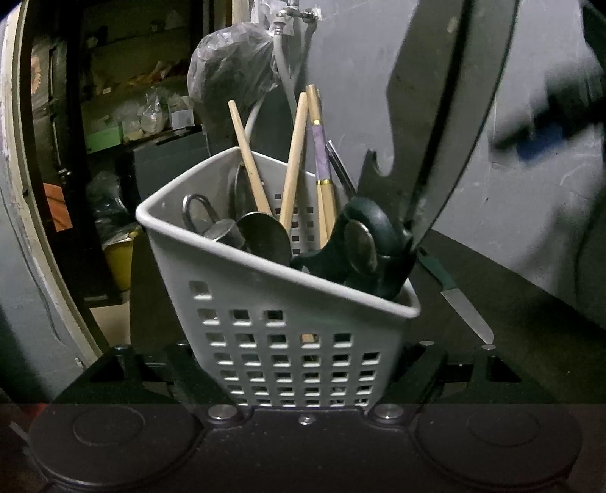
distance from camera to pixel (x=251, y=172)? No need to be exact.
14 centimetres.

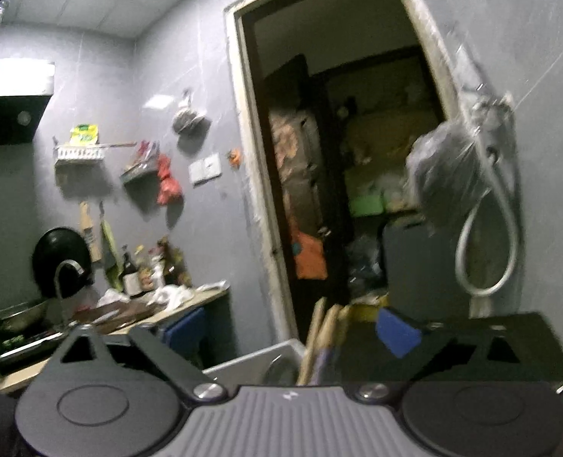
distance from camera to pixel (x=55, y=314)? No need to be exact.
89 centimetres.

